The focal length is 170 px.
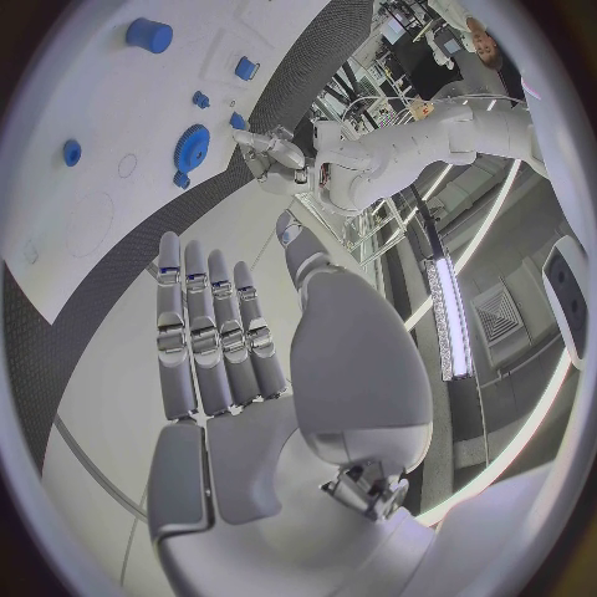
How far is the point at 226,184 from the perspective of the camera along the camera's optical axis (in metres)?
0.418

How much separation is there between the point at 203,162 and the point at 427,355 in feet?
9.217

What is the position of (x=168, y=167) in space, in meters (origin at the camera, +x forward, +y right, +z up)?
(0.167, -0.171, 0.146)

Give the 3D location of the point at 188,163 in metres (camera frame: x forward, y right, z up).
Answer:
(0.182, -0.147, 0.153)

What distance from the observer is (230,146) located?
0.282 m

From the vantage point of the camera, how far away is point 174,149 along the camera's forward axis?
15.7 cm

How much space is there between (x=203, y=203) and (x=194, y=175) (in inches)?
4.93

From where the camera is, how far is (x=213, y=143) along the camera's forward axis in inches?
8.91

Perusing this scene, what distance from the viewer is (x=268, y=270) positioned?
139.0 cm

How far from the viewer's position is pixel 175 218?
0.282 m

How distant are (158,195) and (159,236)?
9.4cm

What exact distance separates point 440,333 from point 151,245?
84.7 cm

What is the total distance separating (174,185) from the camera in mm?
209

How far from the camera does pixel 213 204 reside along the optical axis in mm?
420

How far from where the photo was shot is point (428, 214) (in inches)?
21.60

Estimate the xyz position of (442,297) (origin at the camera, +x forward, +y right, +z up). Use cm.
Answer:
(48.0, 55.7, 0.3)
